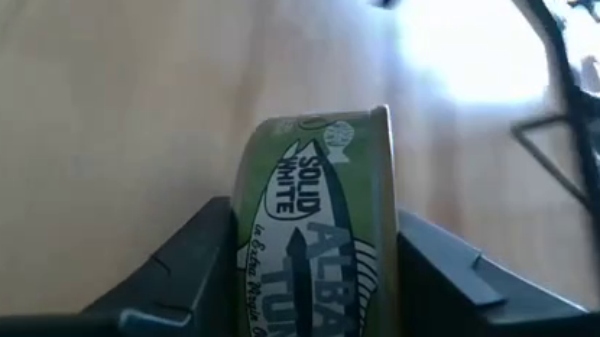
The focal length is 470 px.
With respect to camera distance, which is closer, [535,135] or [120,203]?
[120,203]

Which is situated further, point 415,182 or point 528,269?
point 528,269

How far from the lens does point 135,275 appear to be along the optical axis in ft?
0.225

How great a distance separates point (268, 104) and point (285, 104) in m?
0.011

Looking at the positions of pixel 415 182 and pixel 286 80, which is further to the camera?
pixel 415 182

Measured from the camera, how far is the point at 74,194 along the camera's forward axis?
0.400ft

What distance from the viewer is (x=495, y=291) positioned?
0.221 ft

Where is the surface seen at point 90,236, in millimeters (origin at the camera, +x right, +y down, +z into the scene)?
(-56, 18, 123)

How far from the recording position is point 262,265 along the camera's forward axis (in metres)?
0.085

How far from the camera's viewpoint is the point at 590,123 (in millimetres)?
617

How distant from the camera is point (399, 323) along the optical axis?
84mm

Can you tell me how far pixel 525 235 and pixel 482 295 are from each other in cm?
35.3

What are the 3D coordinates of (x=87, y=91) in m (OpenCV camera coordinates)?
(-0.062, -0.022, 0.131)

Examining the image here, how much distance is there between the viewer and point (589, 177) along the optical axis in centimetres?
58.0

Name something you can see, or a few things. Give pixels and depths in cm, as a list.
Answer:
- green albacore tin (317, 261): 8.3 cm

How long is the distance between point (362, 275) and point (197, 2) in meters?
0.132

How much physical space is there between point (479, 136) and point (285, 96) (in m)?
0.216

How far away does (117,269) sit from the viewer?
0.127 m
